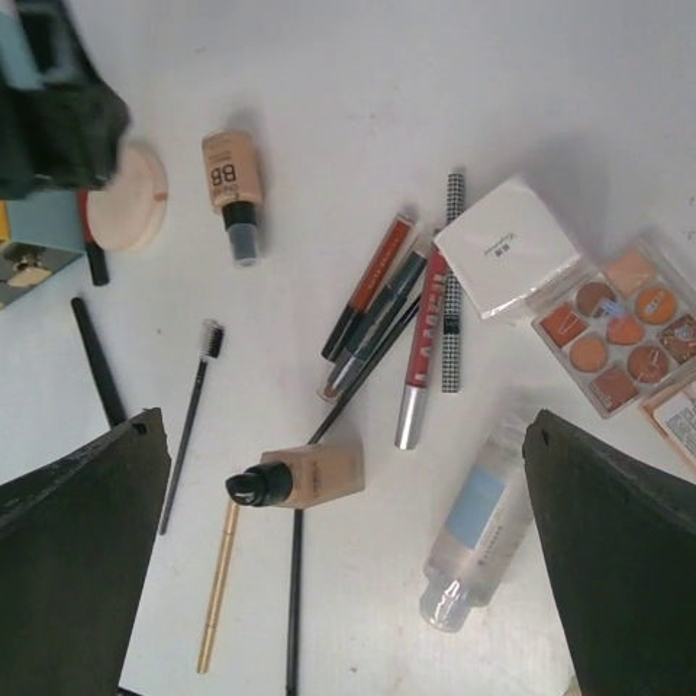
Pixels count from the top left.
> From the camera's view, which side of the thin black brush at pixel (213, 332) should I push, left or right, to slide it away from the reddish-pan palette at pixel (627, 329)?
right
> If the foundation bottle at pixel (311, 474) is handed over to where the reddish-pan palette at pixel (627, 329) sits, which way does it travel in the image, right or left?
right
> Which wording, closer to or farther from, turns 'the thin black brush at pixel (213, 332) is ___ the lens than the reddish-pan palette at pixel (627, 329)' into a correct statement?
farther from
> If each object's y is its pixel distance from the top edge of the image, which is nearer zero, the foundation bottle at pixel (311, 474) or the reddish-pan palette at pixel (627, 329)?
the reddish-pan palette
